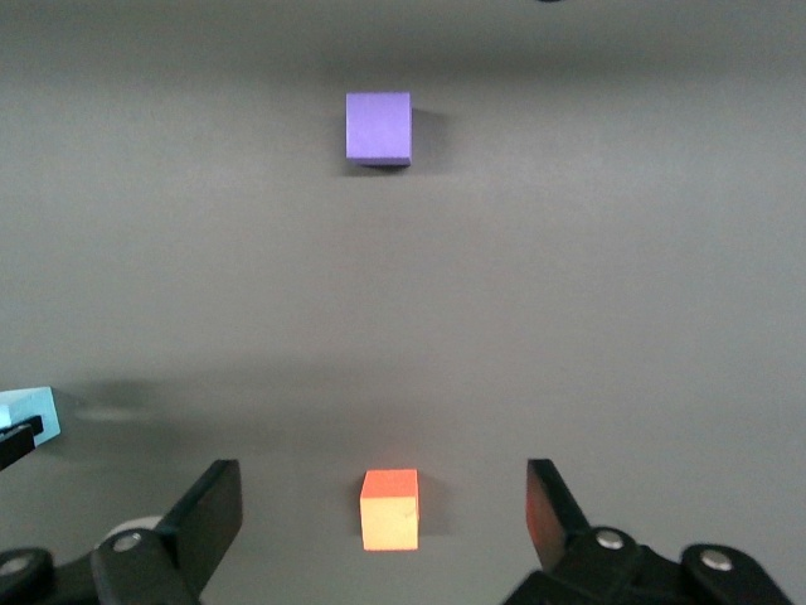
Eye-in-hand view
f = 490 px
Find the true width of the orange block near (391, 494).
a: 3.3 cm b: 6.3 cm
b
Which has the larger depth value, the blue block near (23, 403) or the purple block near (379, 116)?
a: the blue block b: the purple block
a
Measure the blue block near (23, 403) to the purple block near (379, 116), straight line.
a: 75.7 cm b: 51.0 cm
b
